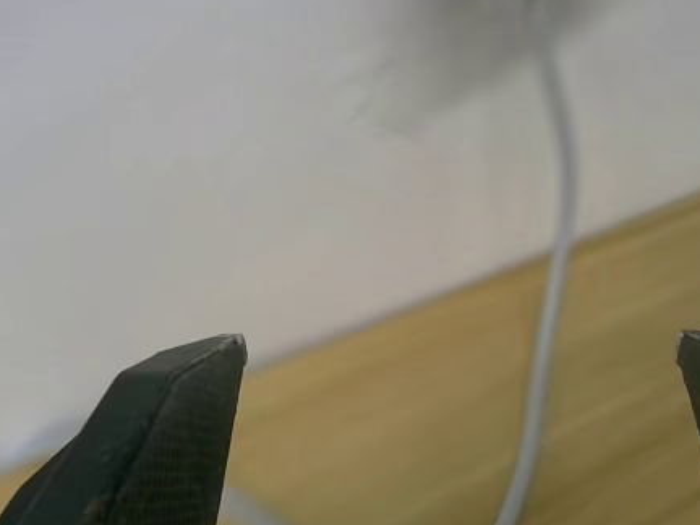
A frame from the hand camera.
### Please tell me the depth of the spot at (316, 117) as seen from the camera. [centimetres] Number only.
25.4

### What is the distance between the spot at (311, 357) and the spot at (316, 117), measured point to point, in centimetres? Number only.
11.9

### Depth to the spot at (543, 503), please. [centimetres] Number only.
23.9

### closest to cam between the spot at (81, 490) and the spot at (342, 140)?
spot at (81, 490)

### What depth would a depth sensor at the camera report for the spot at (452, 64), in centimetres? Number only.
26.4

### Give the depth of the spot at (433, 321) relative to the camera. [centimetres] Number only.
32.2

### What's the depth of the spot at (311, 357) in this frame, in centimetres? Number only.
31.4

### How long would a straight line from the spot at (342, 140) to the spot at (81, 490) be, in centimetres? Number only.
21.5

